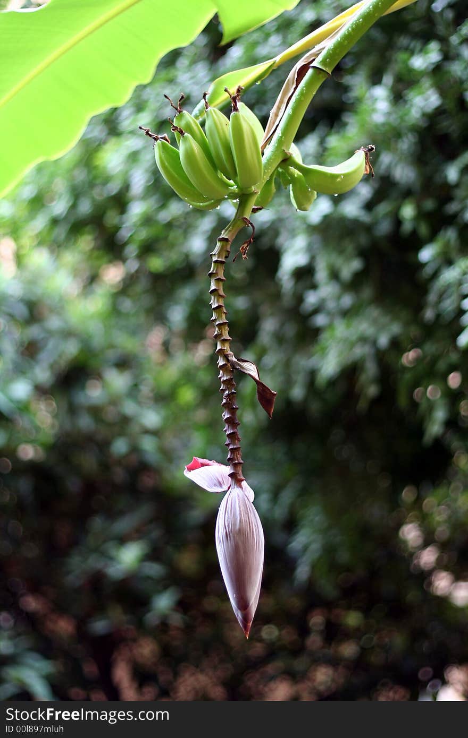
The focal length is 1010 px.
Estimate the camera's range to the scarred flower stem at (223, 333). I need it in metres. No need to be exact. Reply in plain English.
1.1 m from the camera.

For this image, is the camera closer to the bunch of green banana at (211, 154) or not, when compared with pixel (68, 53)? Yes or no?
yes

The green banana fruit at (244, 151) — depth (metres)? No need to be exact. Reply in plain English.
I'd say 1.2 m.

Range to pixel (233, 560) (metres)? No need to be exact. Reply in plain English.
Maybe 1.1 m.

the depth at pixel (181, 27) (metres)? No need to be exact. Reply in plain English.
That's 1.6 m.

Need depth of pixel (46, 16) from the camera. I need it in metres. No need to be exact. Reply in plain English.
1.6 m, roughly.

